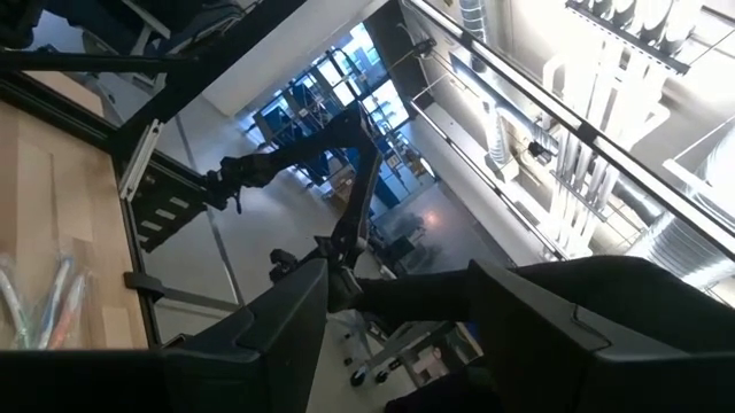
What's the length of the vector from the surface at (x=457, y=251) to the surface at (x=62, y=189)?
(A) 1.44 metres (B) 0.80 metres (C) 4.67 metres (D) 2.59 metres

C

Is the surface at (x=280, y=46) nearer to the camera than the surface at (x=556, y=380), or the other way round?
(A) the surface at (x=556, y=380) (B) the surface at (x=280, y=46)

A

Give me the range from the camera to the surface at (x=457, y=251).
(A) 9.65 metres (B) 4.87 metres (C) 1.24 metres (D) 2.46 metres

B

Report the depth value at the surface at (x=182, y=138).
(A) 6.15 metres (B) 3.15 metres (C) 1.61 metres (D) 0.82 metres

B

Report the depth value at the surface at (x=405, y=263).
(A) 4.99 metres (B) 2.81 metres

A

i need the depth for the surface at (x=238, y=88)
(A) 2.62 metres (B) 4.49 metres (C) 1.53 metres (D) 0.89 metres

B

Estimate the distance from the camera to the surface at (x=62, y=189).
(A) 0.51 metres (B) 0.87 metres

A

